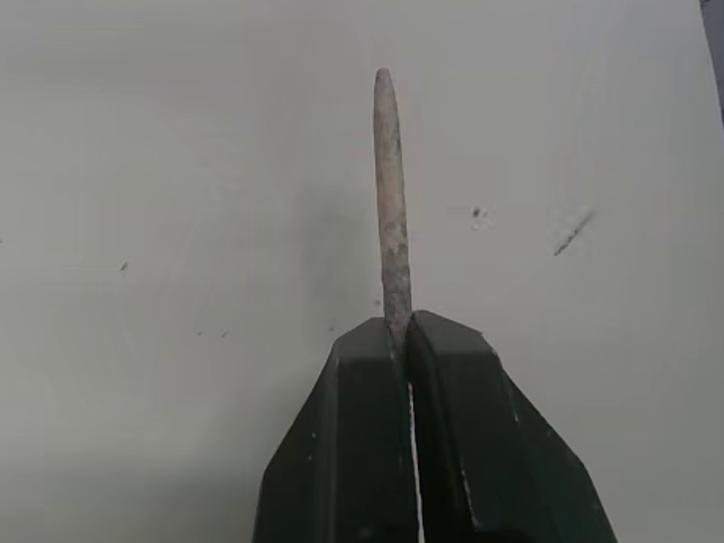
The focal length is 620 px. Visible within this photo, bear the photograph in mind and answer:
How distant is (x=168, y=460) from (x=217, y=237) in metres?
0.047

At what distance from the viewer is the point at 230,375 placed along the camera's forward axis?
4.71 inches

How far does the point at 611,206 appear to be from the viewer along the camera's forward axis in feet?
0.501

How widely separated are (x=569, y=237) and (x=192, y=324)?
87 mm

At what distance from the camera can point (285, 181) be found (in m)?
0.139

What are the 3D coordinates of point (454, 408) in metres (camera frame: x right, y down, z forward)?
(0.010, 0.015, 0.069)

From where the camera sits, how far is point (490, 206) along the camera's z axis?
0.147 metres

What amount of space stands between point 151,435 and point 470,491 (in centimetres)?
7.2

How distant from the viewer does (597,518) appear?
0.063m

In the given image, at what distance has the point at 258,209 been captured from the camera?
13.5cm

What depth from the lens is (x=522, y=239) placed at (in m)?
0.145

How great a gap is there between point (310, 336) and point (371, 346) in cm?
4.5

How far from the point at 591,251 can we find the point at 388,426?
98 millimetres

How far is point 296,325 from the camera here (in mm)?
126

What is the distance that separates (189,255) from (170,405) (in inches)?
1.25

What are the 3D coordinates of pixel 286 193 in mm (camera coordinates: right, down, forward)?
(-17, -17, 137)

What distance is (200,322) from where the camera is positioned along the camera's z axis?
12.3cm

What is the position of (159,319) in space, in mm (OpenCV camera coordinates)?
(-41, 10, 122)
